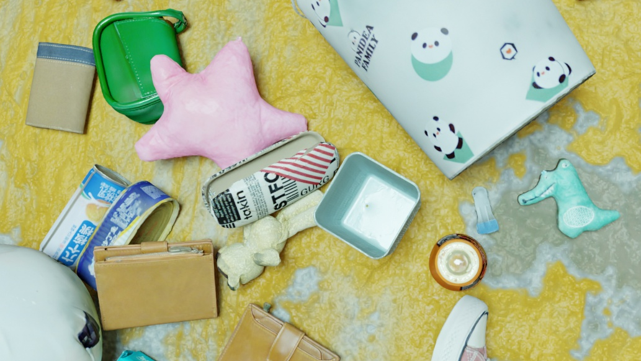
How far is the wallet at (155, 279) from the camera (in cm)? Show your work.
Edges: (96, 284), (216, 284)
Physical size ≈ 14.1 cm
Apparent size = 216 − 96 = 120 px
Focal length ≈ 570 px
Distance from the camera = focal length × physical size / apparent size = 570 × 14.1 / 120 = 67.0 cm
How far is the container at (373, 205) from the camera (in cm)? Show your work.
Edges: (330, 183), (407, 229)
Physical size ≈ 10.1 cm
Apparent size = √((407 − 330)² + (229 − 183)²) = 90 px
Distance from the camera = focal length × physical size / apparent size = 570 × 10.1 / 90 = 64.0 cm
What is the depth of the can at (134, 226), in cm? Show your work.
Edges: (160, 189), (92, 289)
Physical size ≈ 14.8 cm
Apparent size = √((160 − 92)² + (289 − 189)²) = 121 px
Distance from the camera = focal length × physical size / apparent size = 570 × 14.8 / 121 = 69.7 cm
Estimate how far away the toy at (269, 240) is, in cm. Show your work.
Edges: (216, 260), (322, 197)
Physical size ≈ 14.8 cm
Apparent size = √((322 − 216)² + (260 − 197)²) = 123 px
Distance from the camera = focal length × physical size / apparent size = 570 × 14.8 / 123 = 68.6 cm
